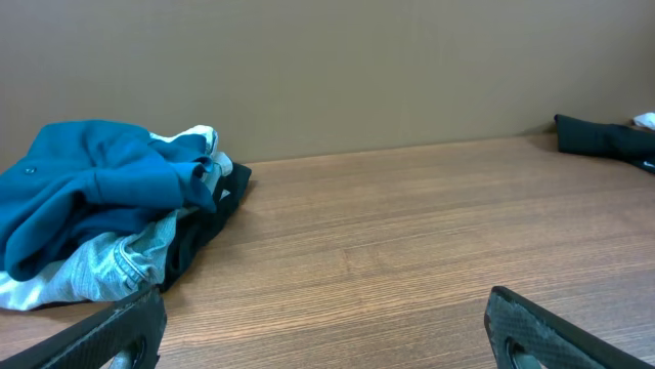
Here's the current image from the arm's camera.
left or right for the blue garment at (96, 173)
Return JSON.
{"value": "left"}
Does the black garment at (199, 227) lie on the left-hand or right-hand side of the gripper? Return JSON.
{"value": "left"}
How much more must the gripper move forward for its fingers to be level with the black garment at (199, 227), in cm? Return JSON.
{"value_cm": 26.1}
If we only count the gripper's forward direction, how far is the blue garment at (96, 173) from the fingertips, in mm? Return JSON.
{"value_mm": 202}
